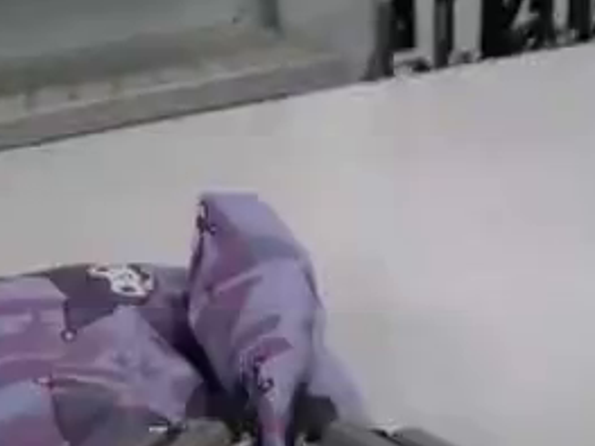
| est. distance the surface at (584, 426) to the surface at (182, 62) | 87 cm |
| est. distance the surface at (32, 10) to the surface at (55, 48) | 7 cm |
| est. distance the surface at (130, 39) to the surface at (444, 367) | 107 cm |
